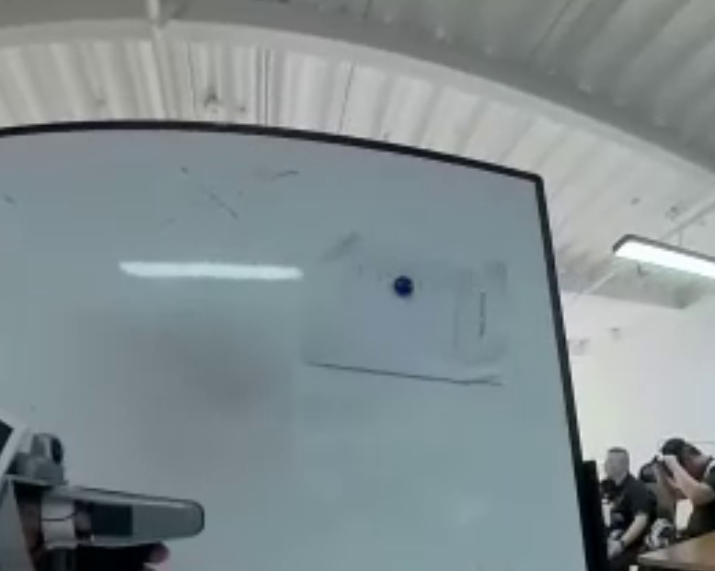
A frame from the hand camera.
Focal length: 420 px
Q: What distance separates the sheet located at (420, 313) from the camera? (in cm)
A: approx. 63 centimeters
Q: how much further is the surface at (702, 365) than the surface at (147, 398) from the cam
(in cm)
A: approx. 204 centimeters
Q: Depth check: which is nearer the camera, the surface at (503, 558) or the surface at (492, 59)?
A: the surface at (503, 558)
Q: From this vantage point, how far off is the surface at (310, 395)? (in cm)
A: approx. 56 centimeters
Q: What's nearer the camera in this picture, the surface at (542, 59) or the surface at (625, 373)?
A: the surface at (542, 59)
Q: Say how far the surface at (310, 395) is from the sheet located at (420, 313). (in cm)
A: approx. 20 centimeters
